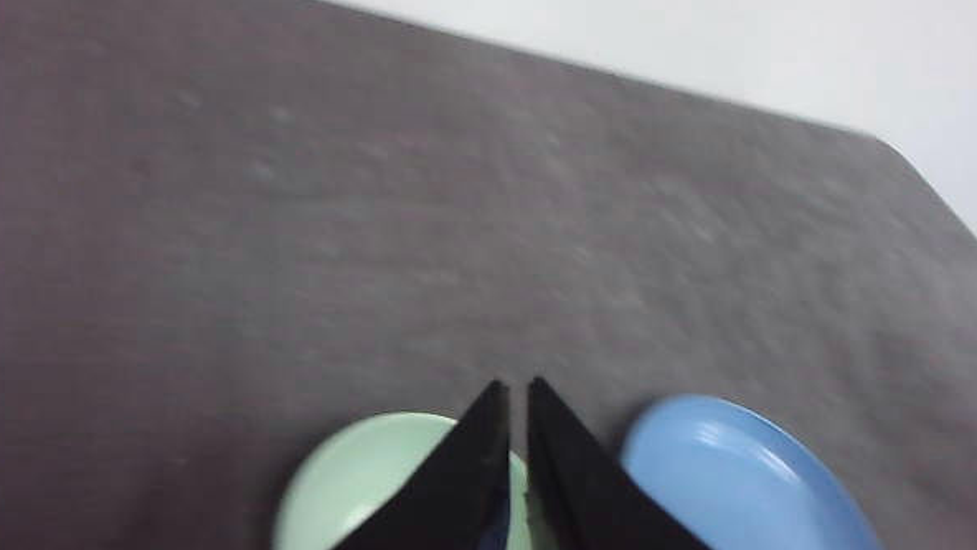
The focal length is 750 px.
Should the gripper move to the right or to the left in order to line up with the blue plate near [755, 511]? right
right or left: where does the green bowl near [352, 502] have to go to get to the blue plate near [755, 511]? right
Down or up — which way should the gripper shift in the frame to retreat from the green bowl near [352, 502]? up
